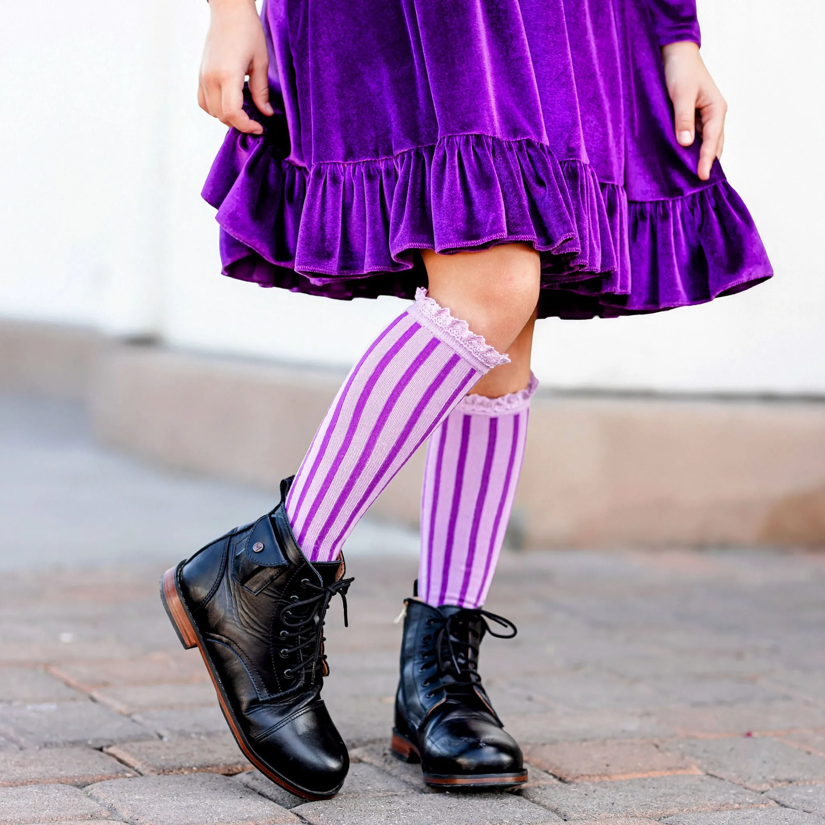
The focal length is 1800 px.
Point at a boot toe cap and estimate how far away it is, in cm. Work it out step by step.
Position in the image: (471, 749)
Opposite edges: (426, 747), (521, 751)
Size in the image = sqrt((521 - 426)**2 + (751 - 747)**2) = 95 px
True size ~ 7.5 cm
Depth = focal length * true size / size in the image = 1800 * 7.5 / 95 = 142.1 cm
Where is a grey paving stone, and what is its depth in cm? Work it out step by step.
Position in the image: (642, 798)
Opposite edges: (528, 798), (761, 796)
Size in the image = sqrt((761 - 528)**2 + (798 - 796)**2) = 233 px
True size ~ 18.7 cm
Depth = focal length * true size / size in the image = 1800 * 18.7 / 233 = 144.5 cm
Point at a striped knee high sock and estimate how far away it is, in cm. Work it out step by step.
Position in the image: (383, 420)
Opposite edges: (296, 539), (454, 318)
Size in the image = sqrt((454 - 296)**2 + (539 - 318)**2) = 272 px
True size ~ 21.0 cm
Depth = focal length * true size / size in the image = 1800 * 21.0 / 272 = 139.0 cm
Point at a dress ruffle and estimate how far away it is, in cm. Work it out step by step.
Position in the image: (475, 214)
Opposite edges: (203, 194), (764, 251)
Size in the image = sqrt((764 - 203)**2 + (251 - 194)**2) = 564 px
True size ~ 45.0 cm
Depth = focal length * true size / size in the image = 1800 * 45.0 / 564 = 143.6 cm
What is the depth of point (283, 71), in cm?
146.8
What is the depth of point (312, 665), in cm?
142.9
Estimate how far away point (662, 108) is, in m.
1.54
